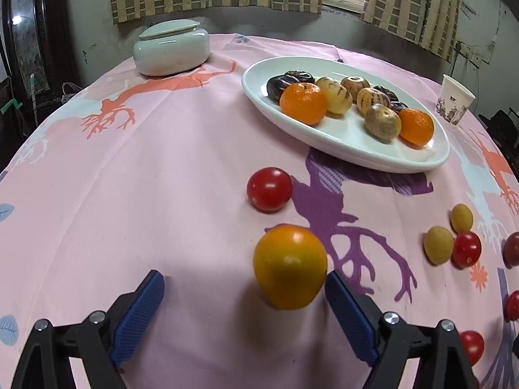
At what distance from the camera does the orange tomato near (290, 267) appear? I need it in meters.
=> 0.095 m
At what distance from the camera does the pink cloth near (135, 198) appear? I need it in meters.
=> 0.153 m
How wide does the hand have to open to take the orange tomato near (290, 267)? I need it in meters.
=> 0.036 m
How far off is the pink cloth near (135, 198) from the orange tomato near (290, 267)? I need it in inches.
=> 4.8 in
